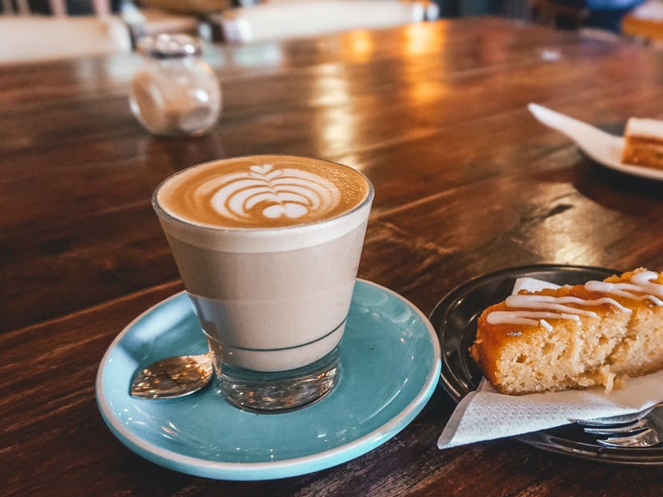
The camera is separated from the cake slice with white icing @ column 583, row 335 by 14 inches.
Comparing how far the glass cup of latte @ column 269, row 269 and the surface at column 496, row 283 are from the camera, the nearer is the glass cup of latte @ column 269, row 269.
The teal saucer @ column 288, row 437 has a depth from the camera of 12 inches.
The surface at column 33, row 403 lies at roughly 13 inches from the camera.
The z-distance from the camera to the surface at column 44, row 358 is 14 inches.
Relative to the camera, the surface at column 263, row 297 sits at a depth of 13 inches.
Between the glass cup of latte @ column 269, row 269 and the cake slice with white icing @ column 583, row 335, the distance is 5 inches.
